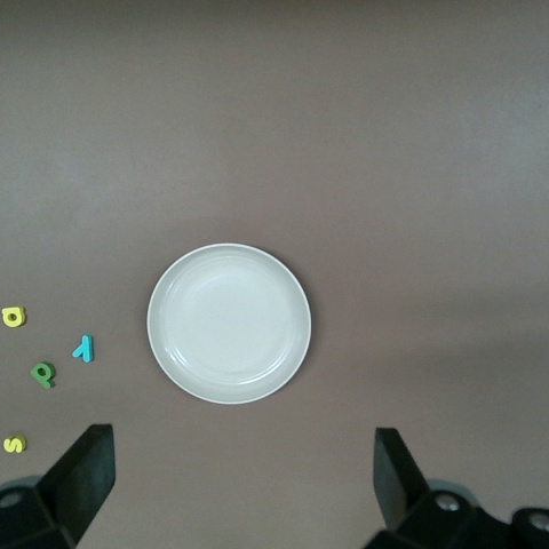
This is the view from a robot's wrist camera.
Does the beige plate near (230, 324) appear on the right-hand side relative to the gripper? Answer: no
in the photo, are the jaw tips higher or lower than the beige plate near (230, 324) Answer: lower
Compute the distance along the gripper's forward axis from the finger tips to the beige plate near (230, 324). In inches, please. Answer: around 15.2 inches
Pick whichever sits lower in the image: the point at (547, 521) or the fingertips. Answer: the point at (547, 521)
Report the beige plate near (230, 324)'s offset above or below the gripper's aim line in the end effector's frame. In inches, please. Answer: down 1.8 inches
